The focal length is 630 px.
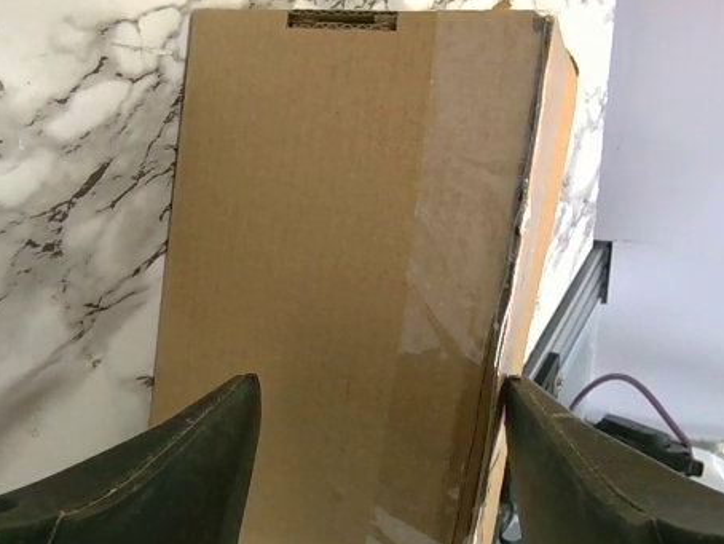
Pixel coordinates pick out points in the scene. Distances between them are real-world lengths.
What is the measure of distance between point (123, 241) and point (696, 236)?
0.71 meters

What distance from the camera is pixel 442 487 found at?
0.448ft

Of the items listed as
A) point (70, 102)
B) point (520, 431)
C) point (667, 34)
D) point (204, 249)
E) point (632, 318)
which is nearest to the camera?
point (520, 431)

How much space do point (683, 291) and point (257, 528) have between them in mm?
731

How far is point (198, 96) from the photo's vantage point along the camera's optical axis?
0.17 metres

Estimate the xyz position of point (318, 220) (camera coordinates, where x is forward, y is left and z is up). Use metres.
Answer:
(0.152, 0.010, 0.012)

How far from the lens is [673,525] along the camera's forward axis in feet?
0.19

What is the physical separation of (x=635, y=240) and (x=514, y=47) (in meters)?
0.69

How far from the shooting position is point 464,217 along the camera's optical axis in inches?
5.26

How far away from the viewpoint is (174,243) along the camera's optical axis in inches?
6.92

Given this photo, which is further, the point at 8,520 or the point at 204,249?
the point at 204,249

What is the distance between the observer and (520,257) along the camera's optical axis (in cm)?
13.1

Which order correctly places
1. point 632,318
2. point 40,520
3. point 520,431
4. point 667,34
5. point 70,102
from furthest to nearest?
point 632,318 → point 667,34 → point 70,102 → point 520,431 → point 40,520

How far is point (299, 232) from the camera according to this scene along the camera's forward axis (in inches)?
6.11

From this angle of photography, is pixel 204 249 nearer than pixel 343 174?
No

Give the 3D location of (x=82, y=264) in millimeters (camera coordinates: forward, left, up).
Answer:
(156, 68, 2)

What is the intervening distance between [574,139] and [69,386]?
496 mm

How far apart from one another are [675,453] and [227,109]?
1.559 feet

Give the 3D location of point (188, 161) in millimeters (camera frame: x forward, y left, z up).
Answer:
(173, 46, 29)

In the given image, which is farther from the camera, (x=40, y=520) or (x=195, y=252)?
(x=195, y=252)

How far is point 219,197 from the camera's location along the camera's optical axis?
0.17 meters

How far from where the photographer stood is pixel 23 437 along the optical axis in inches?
5.89

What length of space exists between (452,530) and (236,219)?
0.305 ft
